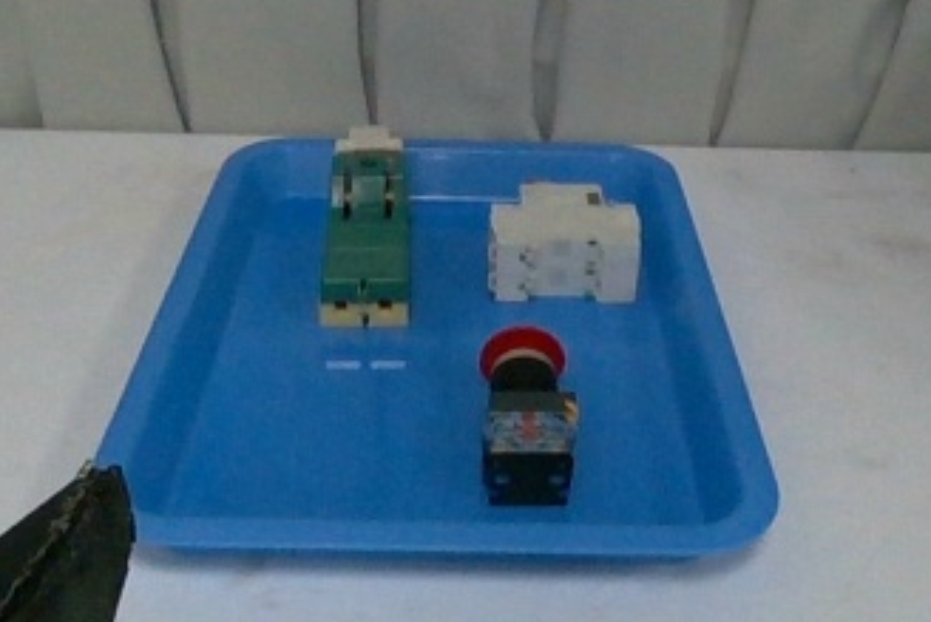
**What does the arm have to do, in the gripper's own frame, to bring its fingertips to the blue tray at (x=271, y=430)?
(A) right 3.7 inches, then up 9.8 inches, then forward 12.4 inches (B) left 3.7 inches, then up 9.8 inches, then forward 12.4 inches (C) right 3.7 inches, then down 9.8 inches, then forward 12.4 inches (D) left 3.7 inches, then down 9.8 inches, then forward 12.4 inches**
D

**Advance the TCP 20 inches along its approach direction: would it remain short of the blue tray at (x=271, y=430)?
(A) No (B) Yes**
A

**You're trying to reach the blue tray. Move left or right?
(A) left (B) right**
A

